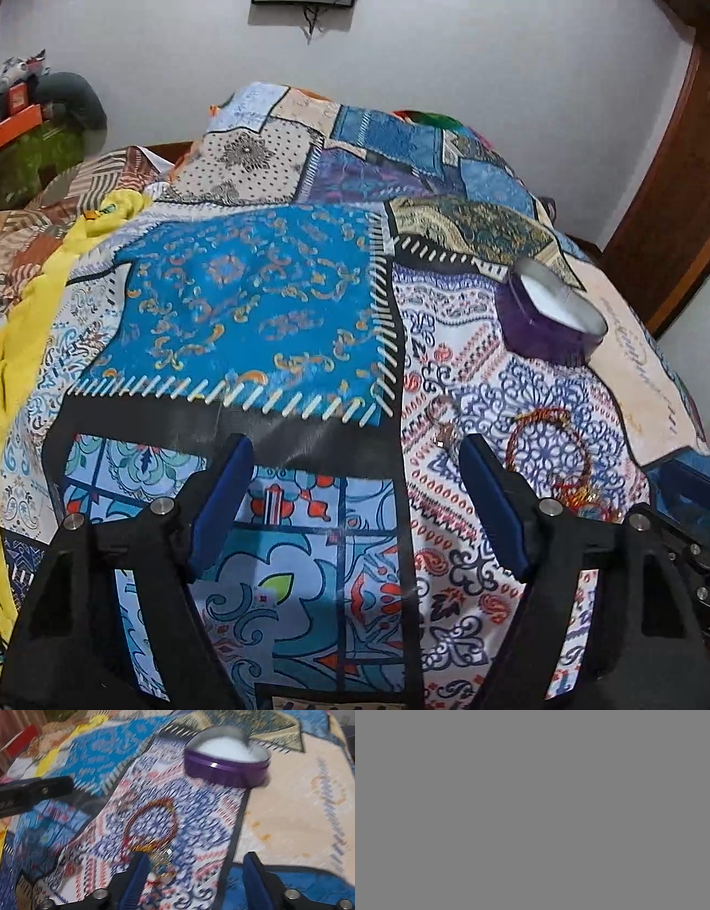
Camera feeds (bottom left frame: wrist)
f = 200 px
The width across the purple heart-shaped jewelry box seen at column 227, row 764 works out to 9.6 cm.
